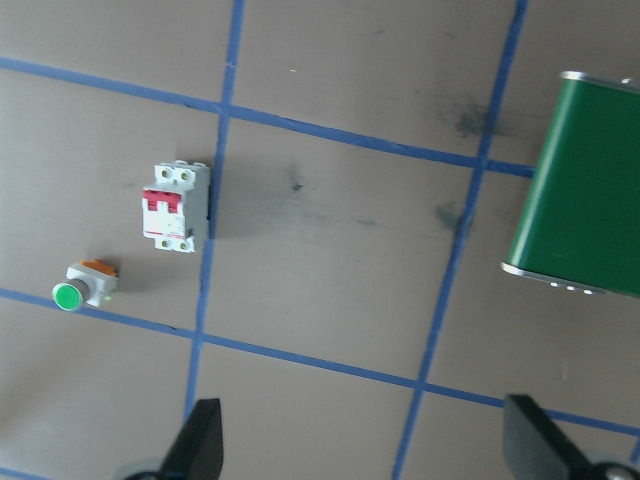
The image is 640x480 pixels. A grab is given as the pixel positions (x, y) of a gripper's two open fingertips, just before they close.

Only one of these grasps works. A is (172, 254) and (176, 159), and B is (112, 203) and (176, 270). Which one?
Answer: A

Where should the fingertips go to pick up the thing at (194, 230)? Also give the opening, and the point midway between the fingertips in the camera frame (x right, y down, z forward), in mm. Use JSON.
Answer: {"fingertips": [[144, 173], [207, 244]], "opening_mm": 85, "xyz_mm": [-136, -25, 422]}

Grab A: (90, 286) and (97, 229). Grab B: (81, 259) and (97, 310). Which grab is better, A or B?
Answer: B

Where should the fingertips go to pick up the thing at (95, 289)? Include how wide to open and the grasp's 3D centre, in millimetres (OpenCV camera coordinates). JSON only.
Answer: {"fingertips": [[81, 309], [93, 260]], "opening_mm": 55, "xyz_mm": [-235, 48, 456]}

